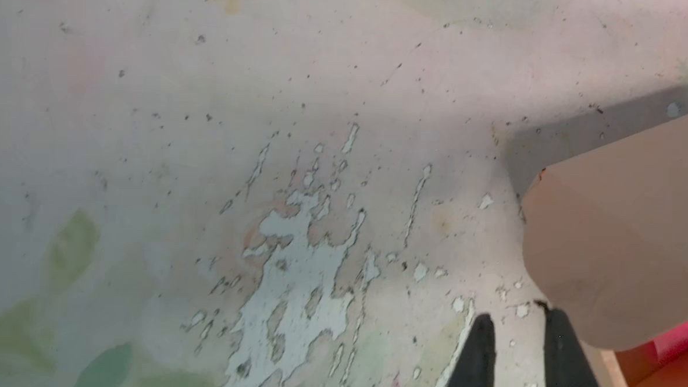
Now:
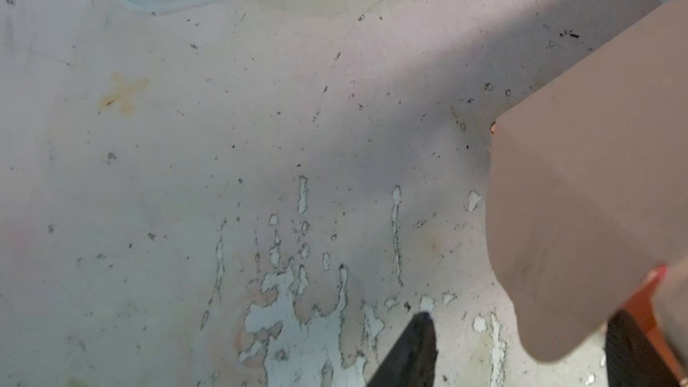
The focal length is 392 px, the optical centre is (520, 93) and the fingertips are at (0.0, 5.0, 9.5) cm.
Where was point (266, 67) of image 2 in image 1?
[359, 28]
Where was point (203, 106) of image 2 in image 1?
[296, 33]
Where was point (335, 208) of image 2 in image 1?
[373, 160]
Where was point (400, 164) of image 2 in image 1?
[438, 148]
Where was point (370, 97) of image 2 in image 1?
[433, 87]
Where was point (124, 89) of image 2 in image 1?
out of view
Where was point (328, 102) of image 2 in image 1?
[398, 76]
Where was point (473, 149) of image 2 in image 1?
[498, 161]
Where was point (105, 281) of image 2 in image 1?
[150, 138]
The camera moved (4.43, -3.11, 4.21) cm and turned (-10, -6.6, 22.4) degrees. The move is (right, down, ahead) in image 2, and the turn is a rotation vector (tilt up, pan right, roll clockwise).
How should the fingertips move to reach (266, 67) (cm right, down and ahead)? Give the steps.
Same point in image 1: (359, 28)
Lens distortion: small
Without the rotation = (359, 28) rotated by (10, 6.6, -22.4) degrees = (379, 19)
Parallax in x = 379 − 266 = 113 px
Pixels from centre = 379 − 520 = -141 px
Depth = (focal length × move right − pixels from centre × move ahead) ÷ parallax = (392 × 4.43 − (-141) × 4.21) ÷ 113 = (1736.56 − (-593.61)) ÷ 113 = 2330.17 ÷ 113 = 20.6 cm
Right of the camera = (x − centre x) × depth ÷ focal length = (266 − 520) × 20.6 ÷ 392 = -13.3 cm
Down from the camera = (y − centre y) × depth ÷ focal length = (67 − 93) × 20.6 ÷ 392 = -1.4 cm
From the fingertips = (right, down, depth) − fingertips = (-13.3, -1.4, 20.6) − (0.0, 5.0, 9.5) = (-13.3, -6.4, 11.1) cm
If I closed now, would that point be between the fingertips? no
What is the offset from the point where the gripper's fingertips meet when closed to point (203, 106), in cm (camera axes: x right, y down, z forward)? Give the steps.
Same point in image 1: (296, 33)
Lens distortion: small
Without the rotation = (296, 33) rotated by (10, 6.6, -22.4) degrees = (329, 48)
Parallax in x = 329 − 203 = 126 px
Pixels from centre = 329 − 520 = -191 px
Depth = (focal length × move right − pixels from centre × move ahead) ÷ parallax = (392 × 4.43 − (-191) × 4.21) ÷ 126 = (1736.56 − (-804.11)) ÷ 126 = 2540.67 ÷ 126 = 20.2 cm
Right of the camera ≈ -16.4 cm
Down from the camera ≈ 0.5 cm
From the fingertips = (right, down, depth) − fingertips = (-16.4, 0.5, 20.2) − (0.0, 5.0, 9.5) = (-16.4, -4.5, 10.7) cm
If I closed now, would that point be between the fingertips? no
